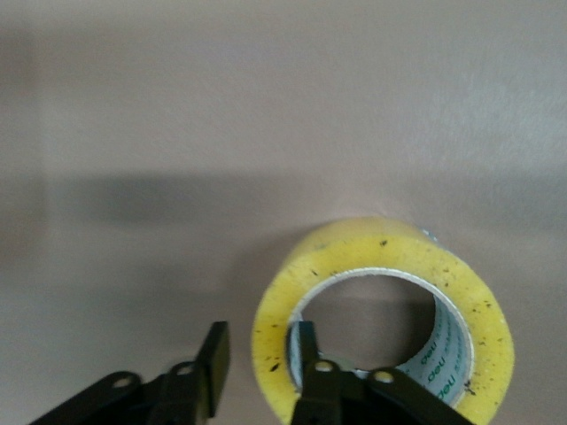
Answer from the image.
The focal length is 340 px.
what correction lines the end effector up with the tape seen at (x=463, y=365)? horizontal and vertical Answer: 0.090 metres right, then 0.007 metres down
